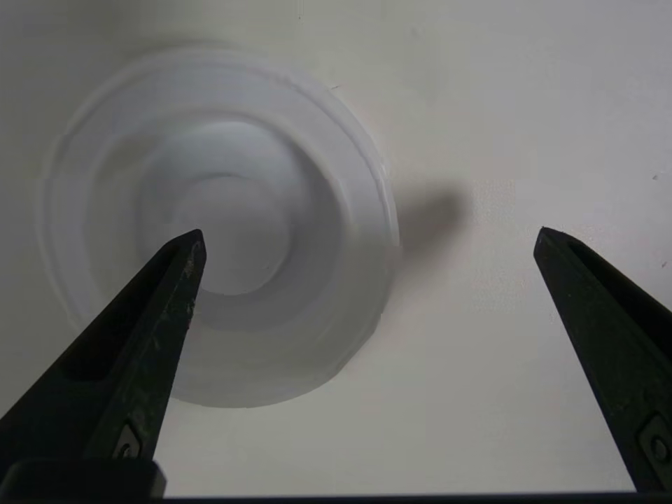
What's the distance to the surface at (469,344) from the camera position? Reply in plain English.
Answer:
Its depth is about 17.0 cm.
Q: distance between the surface at (469,344) and the surface at (44,228)? Reply in plain English.
Answer:
About 16.4 cm apart.
What distance is the surface at (59,400) from the camera at? Reply in plain English.
Answer:
It's 6.9 cm away.
Taking 8 cm as the threshold, is the surface at (414,387) beyond it from the camera?
Answer:
yep
So how far away from us is the surface at (109,52) in this picture? Reply in plain English.
Answer:
It's 15.3 cm away.
